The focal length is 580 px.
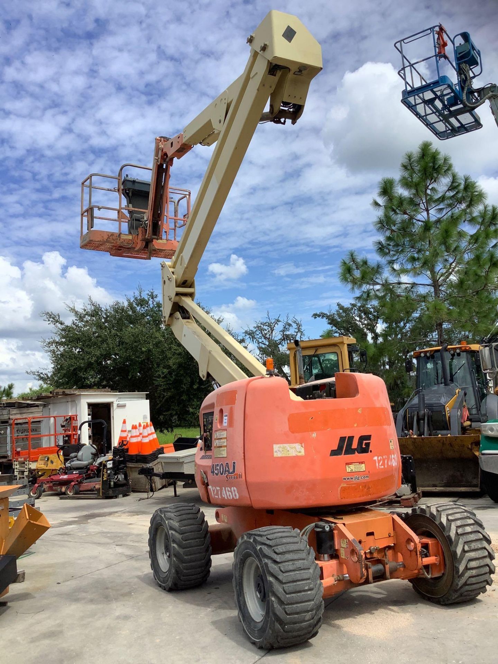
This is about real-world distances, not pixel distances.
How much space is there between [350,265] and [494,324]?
14.7 feet

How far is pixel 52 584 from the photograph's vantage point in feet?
21.4

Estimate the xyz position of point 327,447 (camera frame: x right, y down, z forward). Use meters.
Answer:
(0.66, 0.98, 4.89)

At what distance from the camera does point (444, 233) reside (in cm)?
1614

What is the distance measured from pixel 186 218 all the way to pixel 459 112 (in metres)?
5.25

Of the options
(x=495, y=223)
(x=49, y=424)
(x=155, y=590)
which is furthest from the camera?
(x=49, y=424)

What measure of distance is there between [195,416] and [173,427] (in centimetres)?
179

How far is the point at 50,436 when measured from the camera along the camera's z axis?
2122 cm

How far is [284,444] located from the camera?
4.88m

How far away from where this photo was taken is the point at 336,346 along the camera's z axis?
11.6 m

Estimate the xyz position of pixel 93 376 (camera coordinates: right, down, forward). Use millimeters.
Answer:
(-8466, 2396, 31391)

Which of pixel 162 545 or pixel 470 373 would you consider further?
pixel 470 373

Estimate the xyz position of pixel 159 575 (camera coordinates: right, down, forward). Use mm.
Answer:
(-945, 2567, 6086)

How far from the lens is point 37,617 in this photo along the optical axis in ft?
17.6

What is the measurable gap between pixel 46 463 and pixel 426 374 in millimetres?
10674

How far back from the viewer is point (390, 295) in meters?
17.3

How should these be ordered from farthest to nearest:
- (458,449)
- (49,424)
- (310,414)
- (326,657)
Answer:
1. (49,424)
2. (458,449)
3. (310,414)
4. (326,657)

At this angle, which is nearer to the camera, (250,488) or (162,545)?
(250,488)

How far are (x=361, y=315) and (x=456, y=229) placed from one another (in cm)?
1153

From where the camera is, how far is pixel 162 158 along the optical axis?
9.45m

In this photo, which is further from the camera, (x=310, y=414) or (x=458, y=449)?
(x=458, y=449)

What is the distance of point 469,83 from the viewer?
1009 centimetres

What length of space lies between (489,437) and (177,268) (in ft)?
17.9
